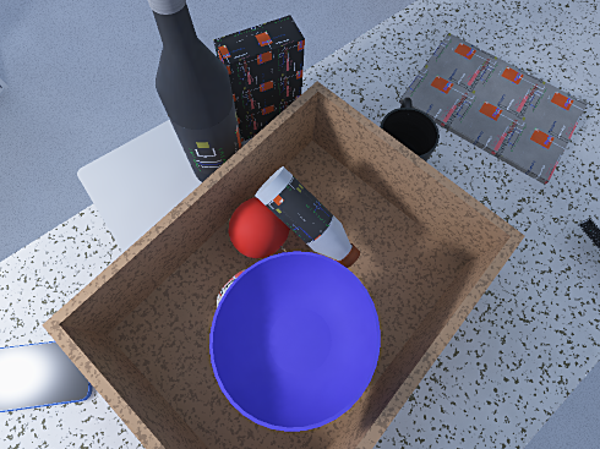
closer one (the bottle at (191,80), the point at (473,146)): the bottle at (191,80)
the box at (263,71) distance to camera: 48.6cm
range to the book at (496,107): 63.2cm
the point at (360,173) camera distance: 57.8cm
